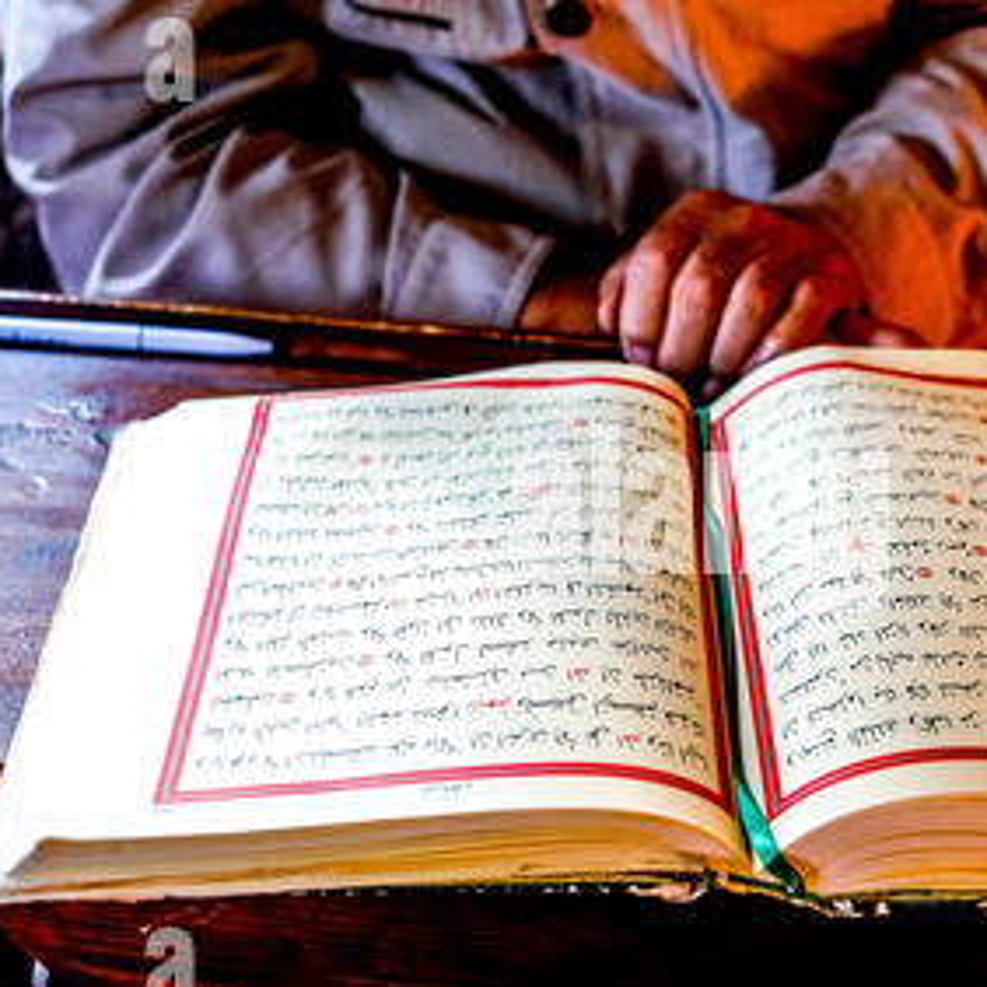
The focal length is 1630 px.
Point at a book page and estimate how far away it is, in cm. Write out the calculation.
Pixel: (390, 610)
Edge pixels: (47, 666), (698, 568)
Apparent size = √((698 − 47)² + (666 − 568)²) = 658 px
True size ≈ 19.5 cm
Depth = focal length × true size ÷ apparent size = 1630 × 19.5 ÷ 658 = 48.3 cm
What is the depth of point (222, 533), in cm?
50.7
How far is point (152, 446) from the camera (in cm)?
54.3
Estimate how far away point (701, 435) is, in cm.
56.8
